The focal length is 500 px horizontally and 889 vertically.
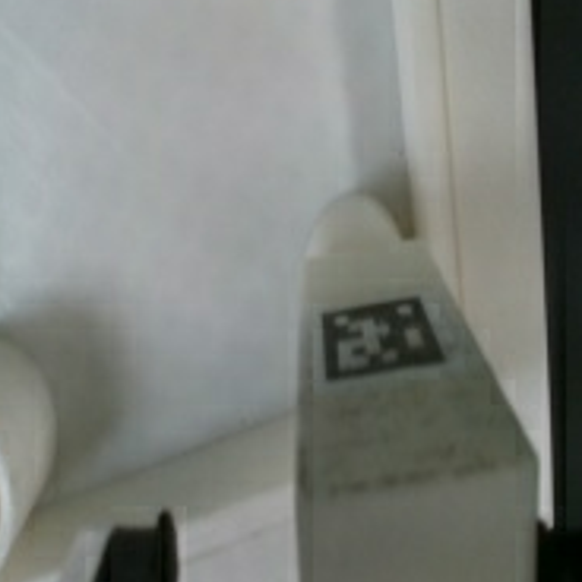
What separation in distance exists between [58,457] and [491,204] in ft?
0.45

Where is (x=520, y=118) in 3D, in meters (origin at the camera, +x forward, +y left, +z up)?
(0.119, -0.056, 0.024)

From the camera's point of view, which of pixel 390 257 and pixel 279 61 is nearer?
pixel 390 257

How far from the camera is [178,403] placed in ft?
0.53

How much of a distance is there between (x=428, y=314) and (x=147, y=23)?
0.299ft

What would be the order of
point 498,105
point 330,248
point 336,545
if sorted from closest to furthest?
point 336,545
point 498,105
point 330,248

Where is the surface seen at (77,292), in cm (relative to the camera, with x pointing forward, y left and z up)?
(15.5, 6.4, 0.0)

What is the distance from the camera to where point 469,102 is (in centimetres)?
11.9

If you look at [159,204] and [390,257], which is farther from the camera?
[159,204]

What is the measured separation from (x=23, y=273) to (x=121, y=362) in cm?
3.1

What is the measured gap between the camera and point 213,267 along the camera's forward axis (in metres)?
0.15

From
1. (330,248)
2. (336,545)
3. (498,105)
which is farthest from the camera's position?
(330,248)

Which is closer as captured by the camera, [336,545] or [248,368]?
[336,545]

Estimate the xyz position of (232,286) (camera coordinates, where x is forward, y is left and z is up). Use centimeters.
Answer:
(15.3, 1.8, 0.1)

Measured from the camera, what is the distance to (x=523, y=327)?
0.421 ft

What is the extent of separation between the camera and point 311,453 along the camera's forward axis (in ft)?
0.23

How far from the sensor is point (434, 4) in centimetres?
11.6

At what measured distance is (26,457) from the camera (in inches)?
5.78

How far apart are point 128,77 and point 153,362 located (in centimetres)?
4.9

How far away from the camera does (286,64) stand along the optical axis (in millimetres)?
141

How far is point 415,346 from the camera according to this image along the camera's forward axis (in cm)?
8.8

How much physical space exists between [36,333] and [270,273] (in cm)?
7.2
